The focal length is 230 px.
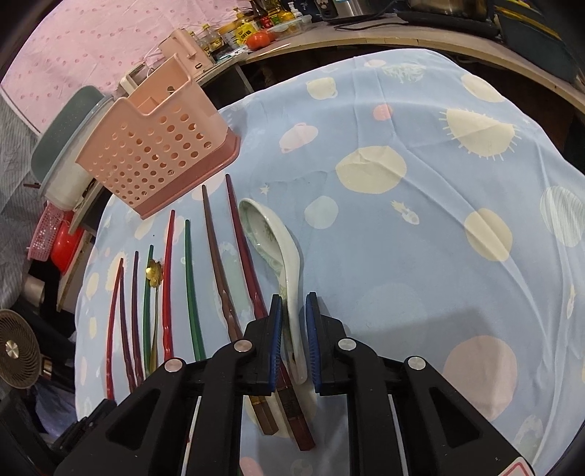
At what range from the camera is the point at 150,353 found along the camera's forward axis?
157mm

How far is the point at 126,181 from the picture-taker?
224 millimetres

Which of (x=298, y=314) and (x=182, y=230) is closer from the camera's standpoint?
(x=298, y=314)

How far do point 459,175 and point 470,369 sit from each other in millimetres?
119

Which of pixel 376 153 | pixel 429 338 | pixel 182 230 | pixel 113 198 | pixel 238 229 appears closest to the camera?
pixel 429 338

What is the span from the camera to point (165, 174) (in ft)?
0.755

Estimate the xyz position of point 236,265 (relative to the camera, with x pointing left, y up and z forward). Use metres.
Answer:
(0.043, -0.014, 0.163)

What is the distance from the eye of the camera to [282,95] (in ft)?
0.792

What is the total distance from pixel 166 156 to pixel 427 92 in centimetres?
28.4

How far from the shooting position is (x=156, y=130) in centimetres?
18.3

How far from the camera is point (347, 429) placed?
84 millimetres

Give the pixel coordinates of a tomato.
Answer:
(259, 38)

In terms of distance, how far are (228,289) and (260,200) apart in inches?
3.02

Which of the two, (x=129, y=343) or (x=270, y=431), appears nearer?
(x=270, y=431)

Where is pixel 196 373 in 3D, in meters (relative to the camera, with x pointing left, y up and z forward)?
(0.033, -0.043, 0.064)

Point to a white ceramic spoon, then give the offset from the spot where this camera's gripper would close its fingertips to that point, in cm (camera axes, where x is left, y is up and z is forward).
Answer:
(272, 241), offset (1.6, 4.0, 2.4)

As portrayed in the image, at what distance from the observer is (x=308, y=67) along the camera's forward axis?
599 mm

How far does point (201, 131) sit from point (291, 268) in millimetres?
181

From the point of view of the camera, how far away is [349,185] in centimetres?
15.2
